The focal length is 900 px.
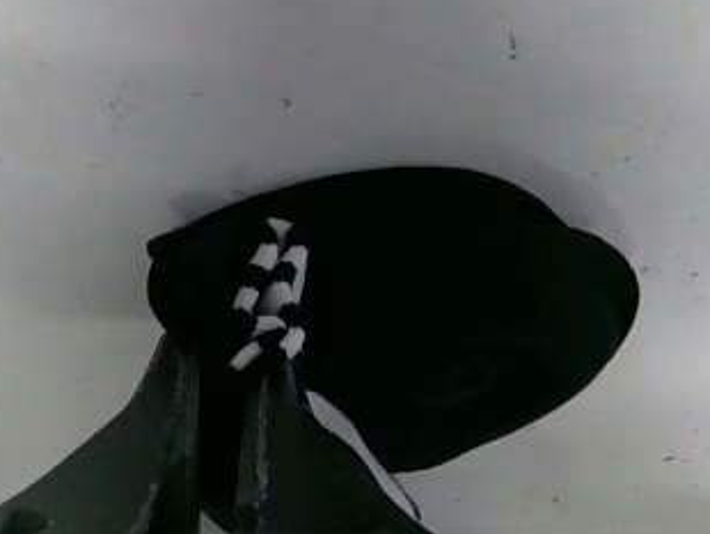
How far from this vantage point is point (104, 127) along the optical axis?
126 millimetres

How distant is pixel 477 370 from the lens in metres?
0.17

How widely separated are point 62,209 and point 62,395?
0.04 metres

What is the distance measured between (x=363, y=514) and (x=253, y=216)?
0.241 feet

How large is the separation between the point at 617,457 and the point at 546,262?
0.09m

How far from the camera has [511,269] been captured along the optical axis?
6.41 inches

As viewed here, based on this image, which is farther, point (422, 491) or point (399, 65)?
point (422, 491)

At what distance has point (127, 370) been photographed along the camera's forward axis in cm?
16.2

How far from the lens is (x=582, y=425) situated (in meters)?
0.22

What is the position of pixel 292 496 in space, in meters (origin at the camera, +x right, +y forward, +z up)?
(-0.006, 0.082, -0.021)

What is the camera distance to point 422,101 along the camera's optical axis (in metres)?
0.14

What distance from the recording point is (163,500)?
0.264 ft

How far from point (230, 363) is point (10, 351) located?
48mm

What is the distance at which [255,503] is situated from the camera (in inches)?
3.23

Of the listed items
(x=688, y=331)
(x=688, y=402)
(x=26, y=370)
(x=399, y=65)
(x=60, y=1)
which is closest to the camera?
(x=60, y=1)

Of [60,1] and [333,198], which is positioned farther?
[333,198]

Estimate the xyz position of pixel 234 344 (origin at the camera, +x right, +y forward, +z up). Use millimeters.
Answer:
(-18, 134, -12)

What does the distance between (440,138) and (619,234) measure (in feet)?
0.16

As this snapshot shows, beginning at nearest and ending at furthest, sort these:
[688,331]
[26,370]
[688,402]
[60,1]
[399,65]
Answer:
[60,1] < [399,65] < [26,370] < [688,331] < [688,402]

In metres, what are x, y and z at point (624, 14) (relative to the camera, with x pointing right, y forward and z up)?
(0.041, 0.140, 0.038)

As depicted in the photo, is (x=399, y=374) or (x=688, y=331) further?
(x=688, y=331)

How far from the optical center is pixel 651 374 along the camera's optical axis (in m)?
0.21

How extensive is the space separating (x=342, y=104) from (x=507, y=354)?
0.210 ft
